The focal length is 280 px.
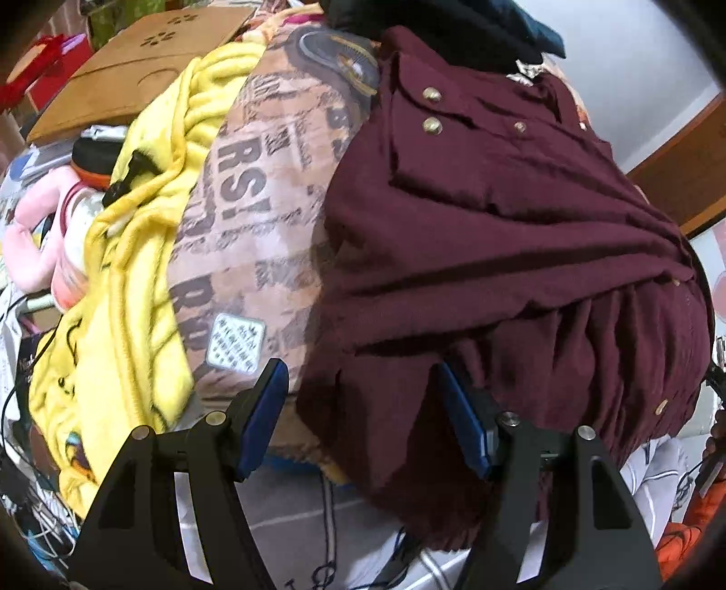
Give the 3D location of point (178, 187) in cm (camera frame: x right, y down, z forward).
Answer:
(-13.9, -7.8, 16.4)

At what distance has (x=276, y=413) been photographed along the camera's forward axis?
0.093 metres

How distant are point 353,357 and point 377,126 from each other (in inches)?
5.14

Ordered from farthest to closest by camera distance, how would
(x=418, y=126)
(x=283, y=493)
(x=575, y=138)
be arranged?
(x=575, y=138) > (x=418, y=126) > (x=283, y=493)

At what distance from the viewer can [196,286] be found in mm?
133

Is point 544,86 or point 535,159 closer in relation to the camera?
point 535,159

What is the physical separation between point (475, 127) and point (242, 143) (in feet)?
0.528

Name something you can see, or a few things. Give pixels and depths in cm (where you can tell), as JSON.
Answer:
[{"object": "yellow blanket", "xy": [135, 226], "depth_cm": 11.9}, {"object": "shirt", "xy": [499, 236]}]

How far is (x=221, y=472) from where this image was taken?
51 mm

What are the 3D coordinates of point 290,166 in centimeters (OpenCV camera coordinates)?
(-4.4, -7.4, 14.9)

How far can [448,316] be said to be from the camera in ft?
0.344

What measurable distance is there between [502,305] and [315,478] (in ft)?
0.440

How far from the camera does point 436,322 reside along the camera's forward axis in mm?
104

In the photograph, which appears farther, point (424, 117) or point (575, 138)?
point (575, 138)

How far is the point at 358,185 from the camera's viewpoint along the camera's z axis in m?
0.128

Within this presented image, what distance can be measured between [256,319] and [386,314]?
0.236ft

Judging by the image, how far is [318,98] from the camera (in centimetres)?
15.1

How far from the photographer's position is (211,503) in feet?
0.133
